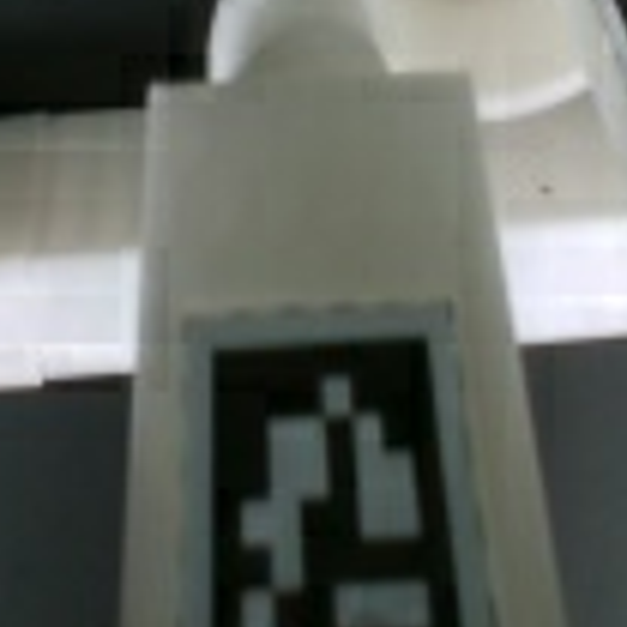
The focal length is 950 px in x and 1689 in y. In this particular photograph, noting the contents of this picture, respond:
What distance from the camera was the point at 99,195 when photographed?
207 mm

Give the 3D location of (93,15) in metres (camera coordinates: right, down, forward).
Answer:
(-0.049, -0.038, 0.210)

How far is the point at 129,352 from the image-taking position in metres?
0.21

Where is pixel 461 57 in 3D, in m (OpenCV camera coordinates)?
(0.030, -0.030, 0.195)

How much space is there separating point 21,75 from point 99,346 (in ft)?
0.14

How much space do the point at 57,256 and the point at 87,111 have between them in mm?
29

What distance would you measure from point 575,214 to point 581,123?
1.7cm

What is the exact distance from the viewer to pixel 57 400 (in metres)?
0.25

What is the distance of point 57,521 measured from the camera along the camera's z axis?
272 millimetres

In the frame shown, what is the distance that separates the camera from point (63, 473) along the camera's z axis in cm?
26.5

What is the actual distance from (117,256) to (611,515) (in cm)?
16.1

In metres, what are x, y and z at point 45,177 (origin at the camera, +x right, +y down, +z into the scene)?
(-0.060, -0.017, 0.209)

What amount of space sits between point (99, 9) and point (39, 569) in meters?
0.11

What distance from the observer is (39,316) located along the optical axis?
0.662ft

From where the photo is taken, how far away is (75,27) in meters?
0.21

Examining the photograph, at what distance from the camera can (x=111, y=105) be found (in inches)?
8.64

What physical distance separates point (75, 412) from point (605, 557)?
0.524ft

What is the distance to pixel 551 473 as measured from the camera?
0.913ft
